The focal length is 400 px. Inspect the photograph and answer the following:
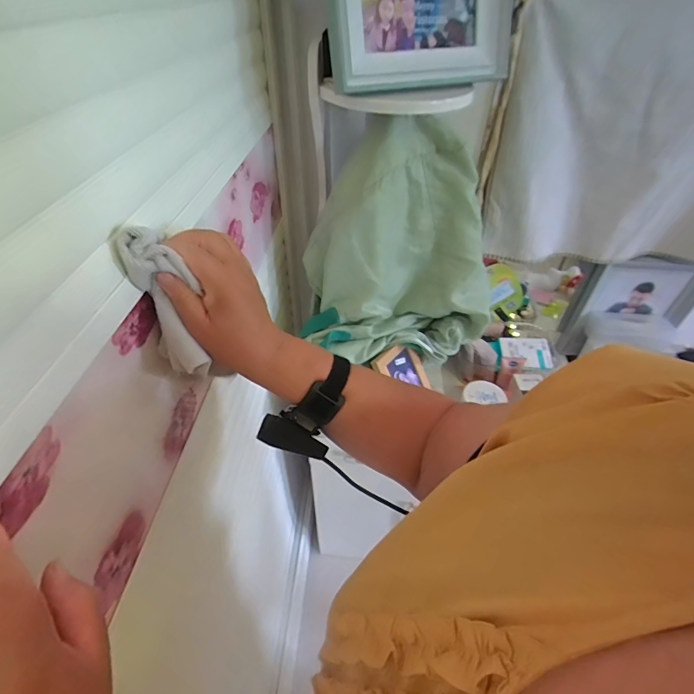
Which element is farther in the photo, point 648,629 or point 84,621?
point 84,621

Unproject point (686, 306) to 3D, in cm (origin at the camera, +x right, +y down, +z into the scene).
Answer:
(82.9, -10.0, 96.8)

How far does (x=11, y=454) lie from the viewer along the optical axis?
0.742ft

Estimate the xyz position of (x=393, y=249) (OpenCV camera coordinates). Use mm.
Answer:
(86, -180, 736)

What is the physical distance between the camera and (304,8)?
656mm

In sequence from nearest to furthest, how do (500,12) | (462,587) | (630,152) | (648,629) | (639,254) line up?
(648,629)
(462,587)
(500,12)
(630,152)
(639,254)

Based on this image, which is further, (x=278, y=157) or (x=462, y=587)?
(x=278, y=157)

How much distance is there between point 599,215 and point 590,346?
1.057ft

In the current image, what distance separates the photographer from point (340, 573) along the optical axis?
55.59 inches

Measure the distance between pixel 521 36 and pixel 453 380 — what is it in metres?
0.73

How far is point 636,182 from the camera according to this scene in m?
0.83

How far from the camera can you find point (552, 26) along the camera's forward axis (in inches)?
28.01

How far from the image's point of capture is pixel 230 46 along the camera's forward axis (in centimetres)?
54.4

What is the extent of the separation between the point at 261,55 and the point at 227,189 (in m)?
0.32

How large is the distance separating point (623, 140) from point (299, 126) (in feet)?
2.02

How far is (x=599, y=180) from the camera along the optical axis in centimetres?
85.2

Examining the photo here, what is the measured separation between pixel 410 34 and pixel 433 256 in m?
0.35

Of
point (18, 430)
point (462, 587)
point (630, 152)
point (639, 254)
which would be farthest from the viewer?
point (639, 254)

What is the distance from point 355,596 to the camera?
27.2cm

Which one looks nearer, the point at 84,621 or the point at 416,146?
the point at 84,621

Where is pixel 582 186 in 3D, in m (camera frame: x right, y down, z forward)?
(0.523, -0.357, 0.879)

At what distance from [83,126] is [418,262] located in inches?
21.84

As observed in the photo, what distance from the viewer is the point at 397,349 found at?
2.764ft
